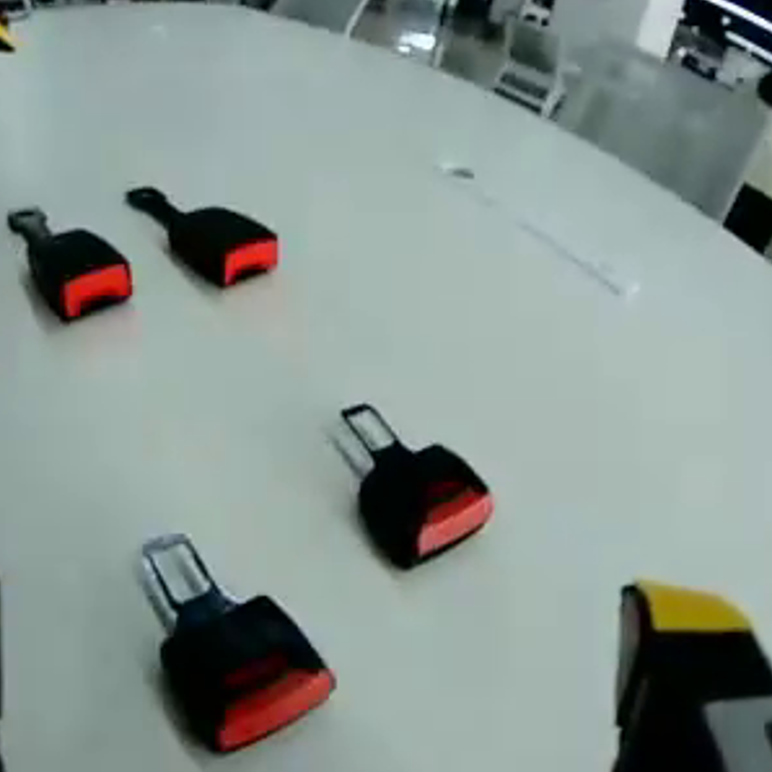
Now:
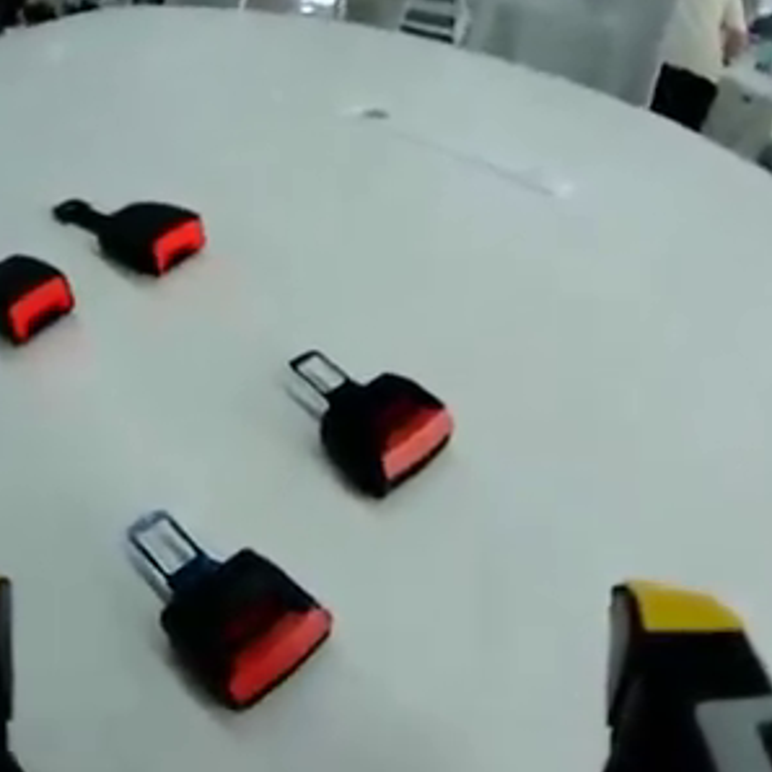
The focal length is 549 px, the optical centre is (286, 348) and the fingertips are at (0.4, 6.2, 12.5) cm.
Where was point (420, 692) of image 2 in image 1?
[407, 770]
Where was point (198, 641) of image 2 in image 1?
[194, 679]
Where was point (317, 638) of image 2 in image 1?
[318, 699]
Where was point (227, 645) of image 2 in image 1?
[224, 691]
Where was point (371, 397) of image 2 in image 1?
[419, 466]
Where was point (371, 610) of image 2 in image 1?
[378, 678]
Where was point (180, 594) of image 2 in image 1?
[184, 627]
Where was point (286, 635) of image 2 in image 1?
[287, 693]
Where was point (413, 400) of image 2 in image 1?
[461, 480]
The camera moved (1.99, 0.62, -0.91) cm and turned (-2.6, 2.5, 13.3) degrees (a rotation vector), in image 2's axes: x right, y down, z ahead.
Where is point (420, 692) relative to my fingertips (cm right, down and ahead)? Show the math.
Match in image 1: (407, 770)
Lens distortion: too large to triangulate
Depth ≈ 17.2 cm
Right of the camera ≈ 5.1 cm
Down from the camera ≈ 12.9 cm
Offset = (right, down, depth) - fingertips = (5.1, 12.9, 17.2) - (0.4, 6.2, 12.5) = (4.7, 6.7, 4.7) cm
Between the fingers? no
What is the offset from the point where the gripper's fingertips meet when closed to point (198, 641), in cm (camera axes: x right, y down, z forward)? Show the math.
Match in image 1: (194, 679)
Lens distortion: too large to triangulate
Depth ≈ 17.2 cm
Right of the camera ≈ -3.1 cm
Down from the camera ≈ 10.3 cm
Offset = (right, down, depth) - fingertips = (-3.1, 10.3, 17.2) - (0.4, 6.2, 12.5) = (-3.5, 4.1, 4.7) cm
Between the fingers? no
